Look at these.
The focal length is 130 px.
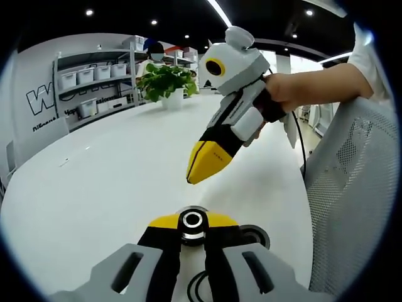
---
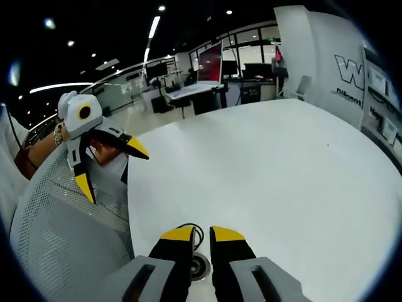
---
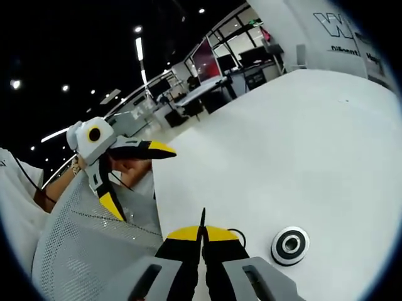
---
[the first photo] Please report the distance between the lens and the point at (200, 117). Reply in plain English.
The camera is separated from the point at (200, 117) by 55.0 centimetres.
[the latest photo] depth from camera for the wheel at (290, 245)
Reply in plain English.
In camera coordinates, the wheel at (290, 245) has a depth of 8.9 centimetres.
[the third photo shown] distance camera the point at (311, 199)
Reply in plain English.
Measured from the camera, the point at (311, 199) is 12.1 centimetres away.
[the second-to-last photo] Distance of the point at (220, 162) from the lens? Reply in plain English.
Measured from the camera, the point at (220, 162) is 30.1 centimetres away.
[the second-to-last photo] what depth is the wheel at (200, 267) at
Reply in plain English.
Judging by eye, the wheel at (200, 267) is 12.4 centimetres from the camera.
